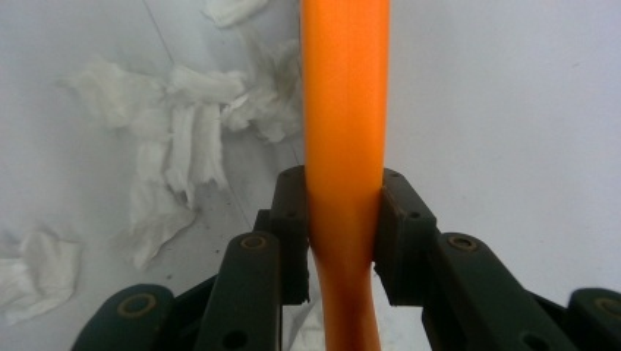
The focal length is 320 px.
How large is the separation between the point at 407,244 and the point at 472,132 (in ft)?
0.40

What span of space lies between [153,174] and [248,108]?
0.06m

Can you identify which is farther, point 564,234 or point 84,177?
point 564,234

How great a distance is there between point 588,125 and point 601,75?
0.03m

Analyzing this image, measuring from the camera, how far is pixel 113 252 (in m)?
0.15

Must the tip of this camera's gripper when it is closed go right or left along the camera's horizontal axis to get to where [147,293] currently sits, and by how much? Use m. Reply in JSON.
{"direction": "left", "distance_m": 0.040}

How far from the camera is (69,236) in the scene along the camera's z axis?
153mm

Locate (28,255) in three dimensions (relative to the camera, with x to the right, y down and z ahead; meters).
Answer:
(-0.134, 0.038, 0.151)

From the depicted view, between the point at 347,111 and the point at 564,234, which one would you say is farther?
the point at 564,234

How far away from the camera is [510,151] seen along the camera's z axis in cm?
17.5

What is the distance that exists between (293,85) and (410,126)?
0.211ft

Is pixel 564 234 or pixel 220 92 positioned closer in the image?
pixel 220 92

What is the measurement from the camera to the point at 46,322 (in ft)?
0.51

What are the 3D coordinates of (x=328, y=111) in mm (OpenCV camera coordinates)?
(5, -16, 81)

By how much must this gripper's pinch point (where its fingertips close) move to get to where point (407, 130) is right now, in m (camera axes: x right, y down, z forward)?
(0.042, -0.030, 0.054)

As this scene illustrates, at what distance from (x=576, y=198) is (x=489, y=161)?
0.06 meters

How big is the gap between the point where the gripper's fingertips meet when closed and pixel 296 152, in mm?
55

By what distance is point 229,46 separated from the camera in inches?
6.09

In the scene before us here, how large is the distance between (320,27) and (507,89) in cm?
14.2

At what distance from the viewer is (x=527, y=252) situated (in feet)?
0.59

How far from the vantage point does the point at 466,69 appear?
0.17m

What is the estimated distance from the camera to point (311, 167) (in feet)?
0.29

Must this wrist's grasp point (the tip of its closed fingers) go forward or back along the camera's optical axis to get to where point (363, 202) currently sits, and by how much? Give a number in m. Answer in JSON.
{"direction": "back", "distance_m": 0.025}

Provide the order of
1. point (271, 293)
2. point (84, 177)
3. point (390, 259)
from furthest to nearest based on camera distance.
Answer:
point (84, 177) > point (390, 259) > point (271, 293)

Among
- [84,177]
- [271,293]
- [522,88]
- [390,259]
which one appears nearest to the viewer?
[271,293]

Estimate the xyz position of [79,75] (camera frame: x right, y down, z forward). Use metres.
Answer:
(-0.107, -0.046, 0.147)

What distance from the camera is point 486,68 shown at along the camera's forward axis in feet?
0.56
